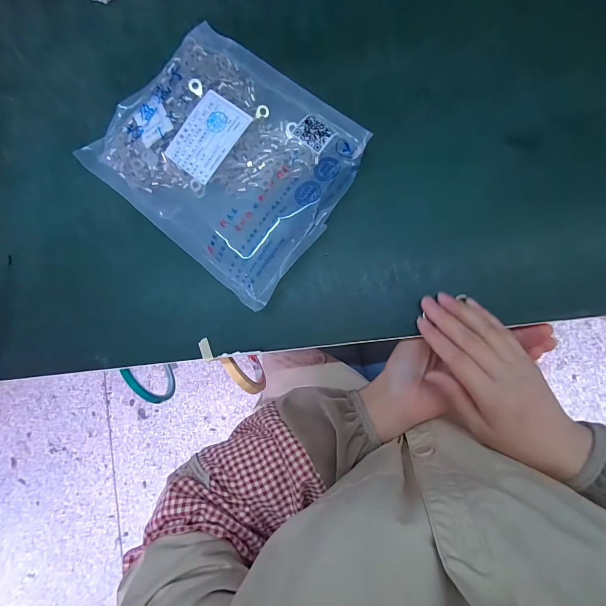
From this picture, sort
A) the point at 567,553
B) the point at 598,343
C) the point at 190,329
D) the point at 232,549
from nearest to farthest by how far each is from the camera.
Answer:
the point at 567,553 → the point at 232,549 → the point at 190,329 → the point at 598,343

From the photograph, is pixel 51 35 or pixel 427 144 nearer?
pixel 427 144

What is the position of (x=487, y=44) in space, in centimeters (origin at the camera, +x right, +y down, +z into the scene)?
(17.2, -24.2, 31.7)

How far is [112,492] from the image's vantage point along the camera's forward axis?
1.15 m

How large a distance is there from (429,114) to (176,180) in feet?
0.83

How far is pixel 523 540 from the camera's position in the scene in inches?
7.03

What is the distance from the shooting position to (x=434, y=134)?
1.026 ft

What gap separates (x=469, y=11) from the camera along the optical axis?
319 millimetres

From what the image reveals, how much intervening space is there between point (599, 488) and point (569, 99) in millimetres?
323

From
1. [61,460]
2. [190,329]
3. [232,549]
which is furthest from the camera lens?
[61,460]

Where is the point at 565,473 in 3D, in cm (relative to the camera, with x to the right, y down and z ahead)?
(19.8, 12.8, 25.5)

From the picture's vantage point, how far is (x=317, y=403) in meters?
0.32

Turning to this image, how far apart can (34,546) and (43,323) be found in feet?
4.36

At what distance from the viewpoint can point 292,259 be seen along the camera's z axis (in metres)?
0.30

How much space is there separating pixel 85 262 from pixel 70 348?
92 millimetres

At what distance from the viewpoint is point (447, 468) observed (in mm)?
256

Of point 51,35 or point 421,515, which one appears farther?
point 51,35

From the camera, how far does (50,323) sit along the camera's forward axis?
35.8cm

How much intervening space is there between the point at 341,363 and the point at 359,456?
145 mm

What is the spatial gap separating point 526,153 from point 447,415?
246mm

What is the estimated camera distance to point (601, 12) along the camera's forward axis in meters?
0.31

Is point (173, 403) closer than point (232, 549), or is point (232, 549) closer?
point (232, 549)

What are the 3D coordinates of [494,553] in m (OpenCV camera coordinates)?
(0.099, 0.129, 0.175)
